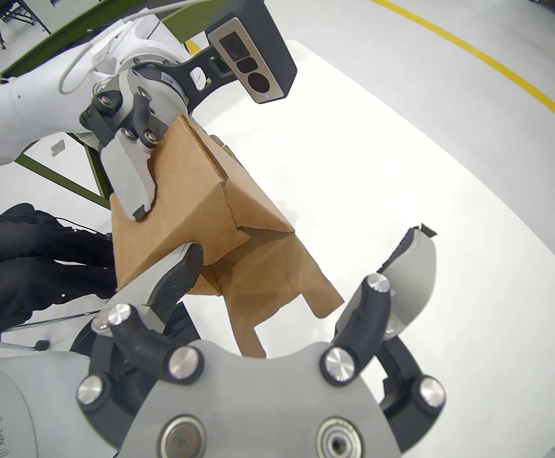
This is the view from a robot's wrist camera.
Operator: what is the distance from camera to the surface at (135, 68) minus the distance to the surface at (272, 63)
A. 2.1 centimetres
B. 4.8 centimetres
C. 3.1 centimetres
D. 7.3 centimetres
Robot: C
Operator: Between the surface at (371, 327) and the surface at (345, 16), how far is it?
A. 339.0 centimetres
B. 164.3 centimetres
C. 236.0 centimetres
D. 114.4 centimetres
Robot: C
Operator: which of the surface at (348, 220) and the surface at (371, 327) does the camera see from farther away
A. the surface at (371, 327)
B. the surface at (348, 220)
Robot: B
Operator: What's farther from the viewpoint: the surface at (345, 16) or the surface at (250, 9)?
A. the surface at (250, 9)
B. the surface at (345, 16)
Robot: B
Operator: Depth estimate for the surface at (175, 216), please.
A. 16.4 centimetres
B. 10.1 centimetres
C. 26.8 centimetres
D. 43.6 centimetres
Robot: B
